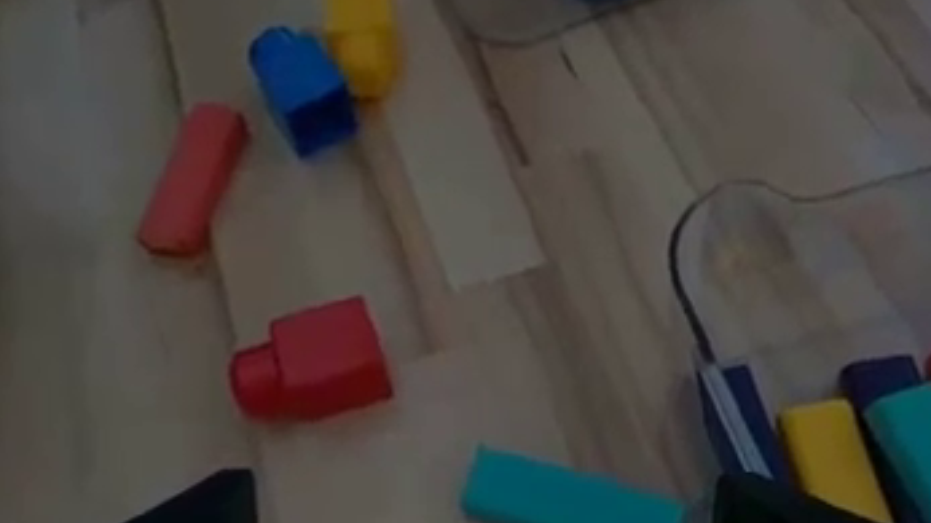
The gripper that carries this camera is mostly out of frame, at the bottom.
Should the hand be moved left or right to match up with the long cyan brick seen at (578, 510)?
right

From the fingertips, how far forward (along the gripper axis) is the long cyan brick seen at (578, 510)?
17.1 centimeters

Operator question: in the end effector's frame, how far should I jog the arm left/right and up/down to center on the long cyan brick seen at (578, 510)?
right by 4.8 centimeters / down by 10.2 centimeters

